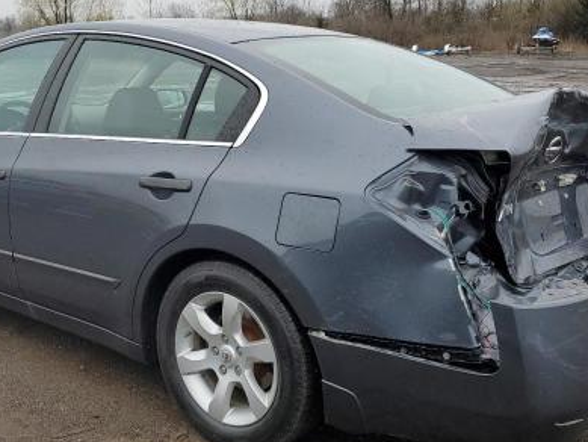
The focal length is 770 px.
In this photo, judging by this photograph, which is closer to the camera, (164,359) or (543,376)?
(543,376)

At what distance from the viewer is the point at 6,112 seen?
366cm

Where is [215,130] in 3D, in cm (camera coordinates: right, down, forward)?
(-30, -34, 287)

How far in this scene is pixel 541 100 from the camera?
2.63 metres

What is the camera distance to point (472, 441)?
2.36 meters

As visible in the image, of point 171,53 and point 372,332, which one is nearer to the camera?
point 372,332

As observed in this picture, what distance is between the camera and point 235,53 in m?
2.98

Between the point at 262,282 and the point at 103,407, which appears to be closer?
the point at 262,282

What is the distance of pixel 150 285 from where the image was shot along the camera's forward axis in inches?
117

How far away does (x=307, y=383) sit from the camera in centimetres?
258

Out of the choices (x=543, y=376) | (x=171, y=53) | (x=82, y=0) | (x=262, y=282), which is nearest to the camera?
(x=543, y=376)

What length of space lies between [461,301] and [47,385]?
206 centimetres

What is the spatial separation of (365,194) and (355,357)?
0.51 meters

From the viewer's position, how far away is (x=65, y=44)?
3520 millimetres

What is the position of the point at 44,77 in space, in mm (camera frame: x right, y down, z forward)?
(-1168, -669, 3536)

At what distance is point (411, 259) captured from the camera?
230 cm

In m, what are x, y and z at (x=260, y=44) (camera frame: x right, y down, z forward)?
(-0.14, -0.72, 3.13)

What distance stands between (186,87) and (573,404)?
1.80 m

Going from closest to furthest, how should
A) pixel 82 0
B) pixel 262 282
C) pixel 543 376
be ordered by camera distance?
pixel 543 376 < pixel 262 282 < pixel 82 0

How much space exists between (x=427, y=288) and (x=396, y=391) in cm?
36

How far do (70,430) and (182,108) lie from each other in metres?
1.37

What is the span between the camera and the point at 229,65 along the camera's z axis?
294 cm

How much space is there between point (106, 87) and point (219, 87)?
669 millimetres
